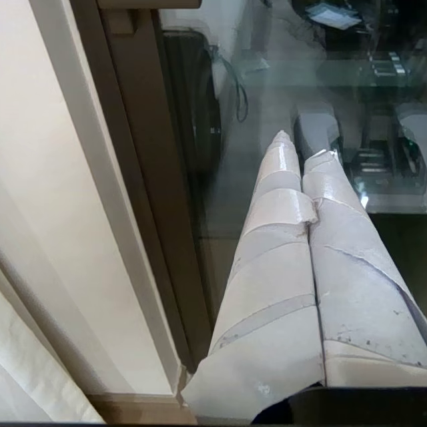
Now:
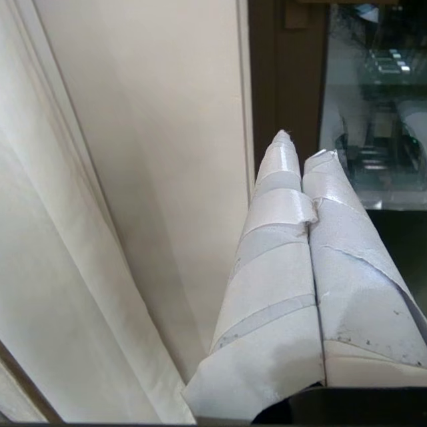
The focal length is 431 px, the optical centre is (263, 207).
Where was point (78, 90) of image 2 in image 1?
out of view
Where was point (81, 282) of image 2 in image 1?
out of view
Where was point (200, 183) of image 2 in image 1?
[53, 185]
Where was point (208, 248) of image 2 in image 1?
[80, 250]
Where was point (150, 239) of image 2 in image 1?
[19, 241]
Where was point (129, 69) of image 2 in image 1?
out of view
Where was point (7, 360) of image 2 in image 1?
out of view
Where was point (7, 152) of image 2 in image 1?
out of view
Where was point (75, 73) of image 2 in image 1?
out of view
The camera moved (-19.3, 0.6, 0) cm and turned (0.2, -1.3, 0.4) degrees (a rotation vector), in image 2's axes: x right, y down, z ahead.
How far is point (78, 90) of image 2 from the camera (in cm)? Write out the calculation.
Same point in image 1: out of view, so can't triangulate
Depth by eye ≈ 49.5 cm
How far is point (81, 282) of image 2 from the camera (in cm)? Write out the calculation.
Same point in image 1: out of view, so can't triangulate
Depth by eye ≈ 56.3 cm
